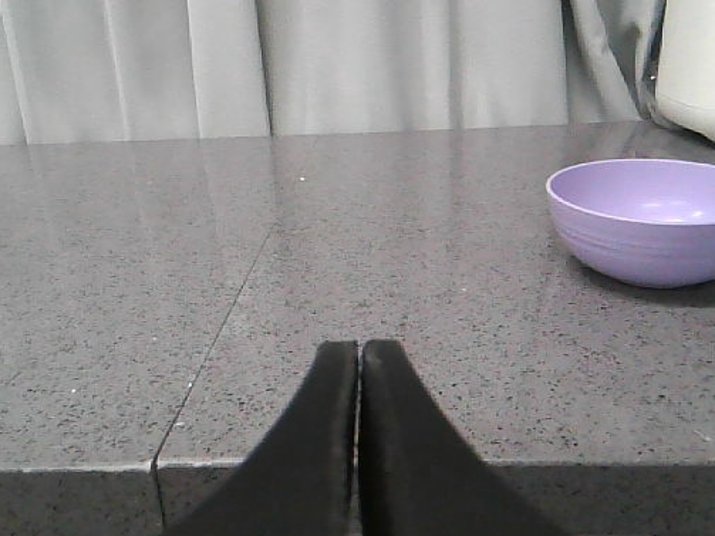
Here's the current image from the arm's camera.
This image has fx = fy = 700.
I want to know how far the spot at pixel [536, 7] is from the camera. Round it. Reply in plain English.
As far as I can tell, the spot at pixel [536, 7] is 84 centimetres from the camera.
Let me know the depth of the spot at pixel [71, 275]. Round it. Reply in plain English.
The range from the camera to the spot at pixel [71, 275] is 53 centimetres.
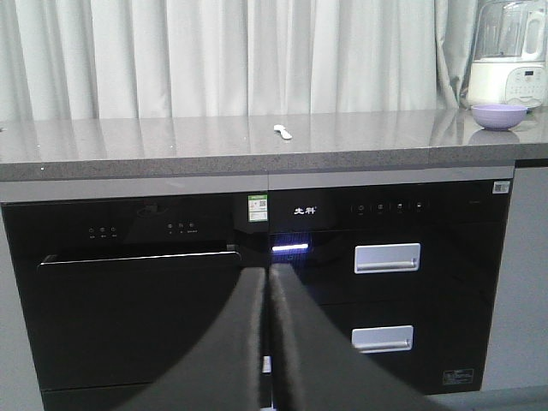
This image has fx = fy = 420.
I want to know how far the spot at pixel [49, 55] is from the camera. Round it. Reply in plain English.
As far as I can tell, the spot at pixel [49, 55] is 140 centimetres from the camera.
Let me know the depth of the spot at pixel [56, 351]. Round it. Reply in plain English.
The range from the camera to the spot at pixel [56, 351] is 104 centimetres.
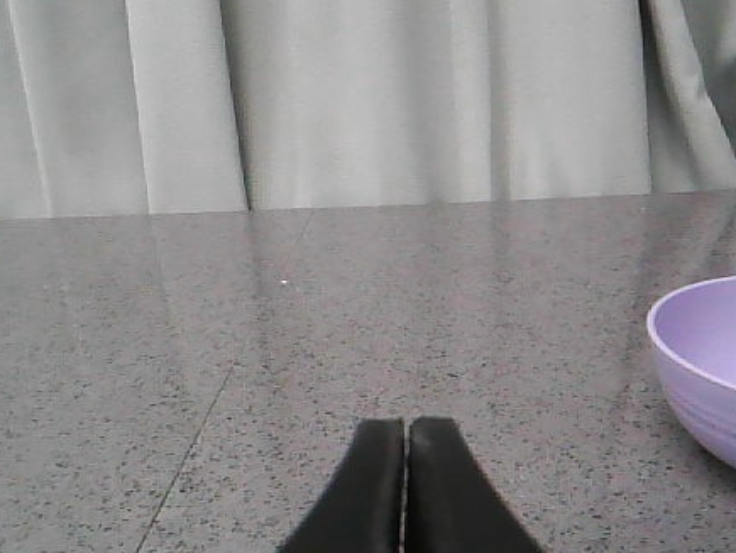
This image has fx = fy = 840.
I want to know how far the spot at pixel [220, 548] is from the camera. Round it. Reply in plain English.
As far as I can tell, the spot at pixel [220, 548] is 33 centimetres from the camera.
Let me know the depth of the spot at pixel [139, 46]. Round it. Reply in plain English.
The range from the camera to the spot at pixel [139, 46] is 77 centimetres.
